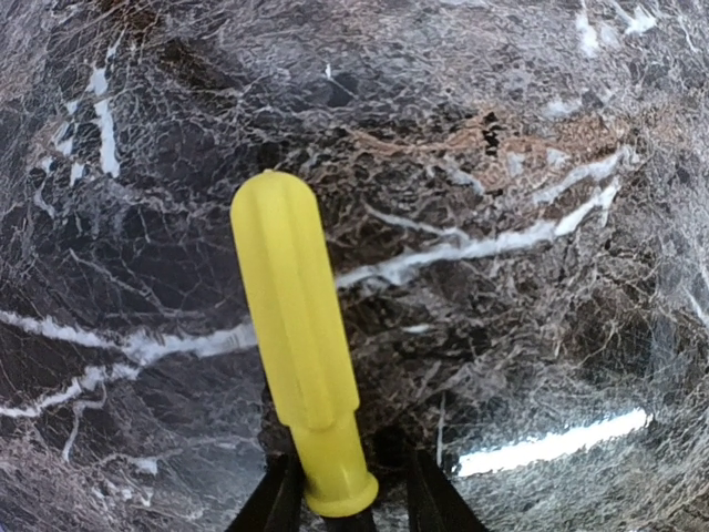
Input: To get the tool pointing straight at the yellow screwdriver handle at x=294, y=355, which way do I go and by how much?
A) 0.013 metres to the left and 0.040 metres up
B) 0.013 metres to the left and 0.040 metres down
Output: A
